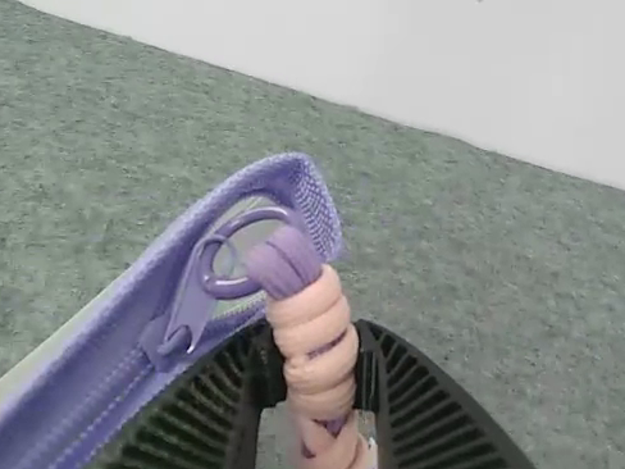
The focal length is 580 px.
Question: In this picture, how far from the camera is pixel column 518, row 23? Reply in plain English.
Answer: It's about 46.9 cm away.

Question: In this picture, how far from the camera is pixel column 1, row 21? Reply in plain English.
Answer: It's about 51.3 cm away.

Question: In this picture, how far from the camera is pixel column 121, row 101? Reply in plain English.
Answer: It's about 47.0 cm away.

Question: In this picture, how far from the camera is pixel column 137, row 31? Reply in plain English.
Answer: It's about 53.9 cm away.

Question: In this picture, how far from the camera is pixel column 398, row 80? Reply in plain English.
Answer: It's about 52.3 cm away.

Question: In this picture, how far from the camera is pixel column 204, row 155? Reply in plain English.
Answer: It's about 44.7 cm away.

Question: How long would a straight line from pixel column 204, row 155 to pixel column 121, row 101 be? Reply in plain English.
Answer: About 8.6 cm apart.

